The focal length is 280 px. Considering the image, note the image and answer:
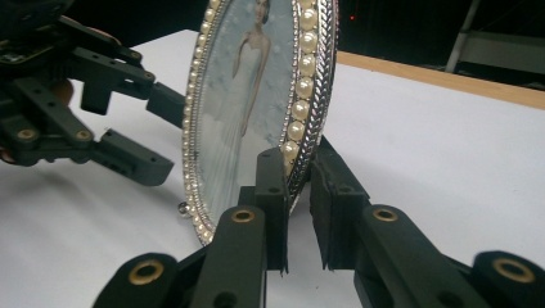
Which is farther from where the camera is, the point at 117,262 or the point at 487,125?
the point at 487,125

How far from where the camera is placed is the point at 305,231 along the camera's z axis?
0.640 feet

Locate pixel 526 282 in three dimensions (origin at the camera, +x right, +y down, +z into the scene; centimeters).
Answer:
(4.6, 2.3, 5.1)

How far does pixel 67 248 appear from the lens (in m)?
0.19

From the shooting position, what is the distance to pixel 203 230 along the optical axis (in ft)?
0.59

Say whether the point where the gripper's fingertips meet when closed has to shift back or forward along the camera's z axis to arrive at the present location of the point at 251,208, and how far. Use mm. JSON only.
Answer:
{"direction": "back", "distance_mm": 41}

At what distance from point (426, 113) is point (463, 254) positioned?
0.574ft

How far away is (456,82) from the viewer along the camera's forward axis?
1.305 feet

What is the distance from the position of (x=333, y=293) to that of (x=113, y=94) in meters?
0.35

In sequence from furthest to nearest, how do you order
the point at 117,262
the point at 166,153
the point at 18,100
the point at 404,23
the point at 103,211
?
the point at 404,23 > the point at 166,153 > the point at 103,211 > the point at 117,262 > the point at 18,100

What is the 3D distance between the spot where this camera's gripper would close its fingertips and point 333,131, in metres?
0.18

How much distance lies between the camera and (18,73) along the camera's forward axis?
0.17 m

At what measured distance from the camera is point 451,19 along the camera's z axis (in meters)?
1.43

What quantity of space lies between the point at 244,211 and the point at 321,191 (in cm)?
2.6

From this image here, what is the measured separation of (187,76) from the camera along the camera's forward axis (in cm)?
39.6

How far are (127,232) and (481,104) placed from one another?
38.2 cm

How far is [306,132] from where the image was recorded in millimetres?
100

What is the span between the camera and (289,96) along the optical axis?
10.7 centimetres

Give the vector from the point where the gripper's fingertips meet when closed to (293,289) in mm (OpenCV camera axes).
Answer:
(4, 74, 52)

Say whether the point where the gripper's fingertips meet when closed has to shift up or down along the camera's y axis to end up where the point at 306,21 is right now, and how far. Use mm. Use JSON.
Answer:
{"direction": "up", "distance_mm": 54}

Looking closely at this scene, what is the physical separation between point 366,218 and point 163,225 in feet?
0.56

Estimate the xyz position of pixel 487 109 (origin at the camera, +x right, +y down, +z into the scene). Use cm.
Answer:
(24.2, -5.0, 31.1)

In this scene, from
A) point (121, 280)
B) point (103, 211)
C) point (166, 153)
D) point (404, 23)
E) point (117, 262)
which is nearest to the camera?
point (121, 280)

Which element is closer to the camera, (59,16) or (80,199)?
(59,16)

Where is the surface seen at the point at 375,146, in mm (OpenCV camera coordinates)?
(98, -6, 264)

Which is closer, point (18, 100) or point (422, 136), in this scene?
point (18, 100)

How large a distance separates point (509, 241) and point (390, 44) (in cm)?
166.6
